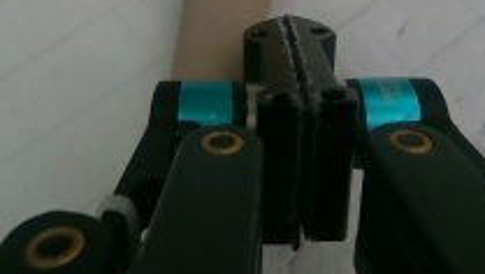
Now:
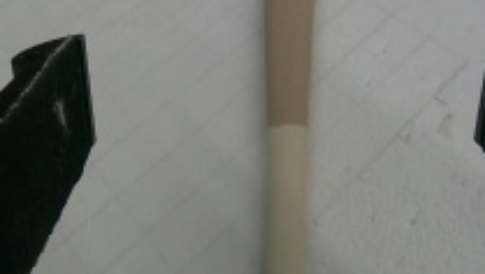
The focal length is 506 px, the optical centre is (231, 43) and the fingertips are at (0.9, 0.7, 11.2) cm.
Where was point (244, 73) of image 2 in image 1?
[148, 35]
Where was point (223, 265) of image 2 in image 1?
out of view
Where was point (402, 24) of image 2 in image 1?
out of view
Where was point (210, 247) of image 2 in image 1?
out of view
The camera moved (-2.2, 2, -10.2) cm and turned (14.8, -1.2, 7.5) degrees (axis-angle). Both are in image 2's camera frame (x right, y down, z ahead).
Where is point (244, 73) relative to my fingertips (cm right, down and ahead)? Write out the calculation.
Match in image 1: (148, 35)
Lens distortion: small
With the camera's turn undone = (148, 35) rotated by (-14.8, 1.2, -7.5) degrees = (165, 178)
Shift in y = 178 - 73 = 105 px
Pixels from centre = 178 - 43 = 135 px
Depth = (focal length × move down - pixels from centre × move ahead) / shift = (506 × 2 - 135 × (-10.2)) / 105 = (1012 - (-1377)) / 105 = 2389 / 105 = 22.8 cm
Right of the camera = (x - centre x) × depth / focal length = (244 - 231) × 22.8 / 506 = 0.6 cm
Down from the camera = (y - centre y) × depth / focal length = (73 - 43) × 22.8 / 506 = 1.4 cm
Offset = (right, down, depth) - fingertips = (0.6, 1.4, 22.8) - (0.9, 0.7, 11.2) = (-0.3, 0.7, 11.6) cm
Is that point where the fingertips would close? no
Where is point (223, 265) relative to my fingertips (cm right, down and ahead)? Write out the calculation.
Match in image 1: out of view, so can't triangulate
Depth ≈ 17.4 cm
Right of the camera = (x - centre x) × depth / focal length = (223 - 231) × 17.4 / 506 = -0.3 cm
Down from the camera = (y - centre y) × depth / focal length = (265 - 43) × 17.4 / 506 = 7.6 cm
Offset = (right, down, depth) - fingertips = (-0.3, 7.6, 17.4) - (0.9, 0.7, 11.2) = (-1.2, 6.9, 6.2) cm
Is that point where the fingertips would close? no
